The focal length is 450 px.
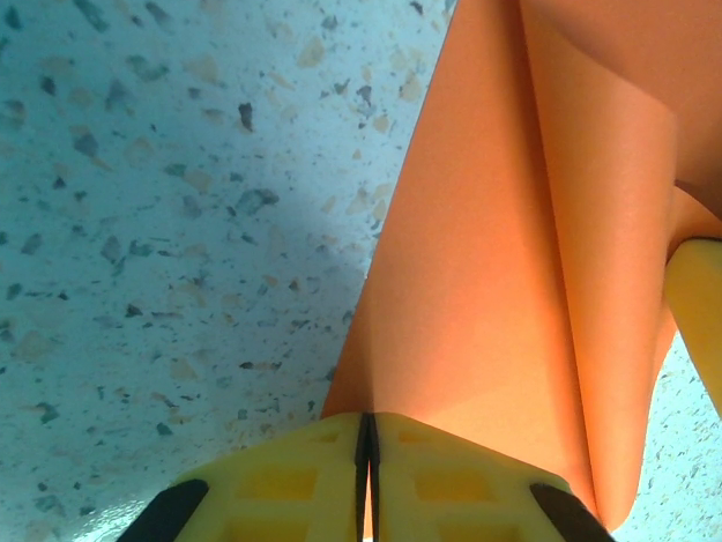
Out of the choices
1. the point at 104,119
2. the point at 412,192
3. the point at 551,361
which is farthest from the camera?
the point at 551,361

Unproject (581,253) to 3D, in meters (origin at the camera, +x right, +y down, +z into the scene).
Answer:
(0.046, -0.004, 0.094)

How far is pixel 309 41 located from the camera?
0.200 feet

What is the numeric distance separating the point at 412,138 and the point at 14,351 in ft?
0.217

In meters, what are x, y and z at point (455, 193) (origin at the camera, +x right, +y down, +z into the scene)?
(0.017, -0.014, 0.079)

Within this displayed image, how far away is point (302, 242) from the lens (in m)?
0.072

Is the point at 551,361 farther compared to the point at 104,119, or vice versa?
the point at 551,361

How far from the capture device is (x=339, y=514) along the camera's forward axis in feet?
0.185

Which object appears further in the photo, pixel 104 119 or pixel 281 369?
pixel 281 369

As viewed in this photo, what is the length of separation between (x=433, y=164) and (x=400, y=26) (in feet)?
0.071

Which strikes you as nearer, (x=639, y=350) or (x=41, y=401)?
(x=41, y=401)

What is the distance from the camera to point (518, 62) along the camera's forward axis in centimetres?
7.4

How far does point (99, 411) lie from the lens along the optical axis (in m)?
0.070

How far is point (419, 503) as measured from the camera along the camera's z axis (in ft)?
0.193

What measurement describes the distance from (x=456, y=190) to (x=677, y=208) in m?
0.062

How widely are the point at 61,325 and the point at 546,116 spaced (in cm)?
8.5

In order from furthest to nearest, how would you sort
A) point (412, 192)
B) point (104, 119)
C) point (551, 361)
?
point (551, 361), point (412, 192), point (104, 119)

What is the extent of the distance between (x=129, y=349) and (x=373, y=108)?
0.052 metres

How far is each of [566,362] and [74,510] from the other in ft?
0.352

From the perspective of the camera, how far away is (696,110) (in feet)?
0.310

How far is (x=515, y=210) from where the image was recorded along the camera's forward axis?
8.6cm

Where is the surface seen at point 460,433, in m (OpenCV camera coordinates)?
(0.024, 0.039, 0.107)

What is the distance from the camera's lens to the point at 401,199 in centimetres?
7.6
